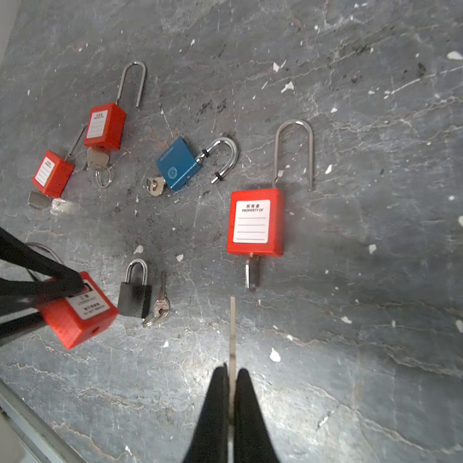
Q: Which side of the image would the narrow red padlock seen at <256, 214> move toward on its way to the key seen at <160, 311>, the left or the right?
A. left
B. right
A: A. left
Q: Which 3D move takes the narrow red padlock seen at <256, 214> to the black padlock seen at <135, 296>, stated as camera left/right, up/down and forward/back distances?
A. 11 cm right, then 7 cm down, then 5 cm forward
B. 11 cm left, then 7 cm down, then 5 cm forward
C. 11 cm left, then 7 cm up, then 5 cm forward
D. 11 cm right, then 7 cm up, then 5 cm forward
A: B. 11 cm left, then 7 cm down, then 5 cm forward
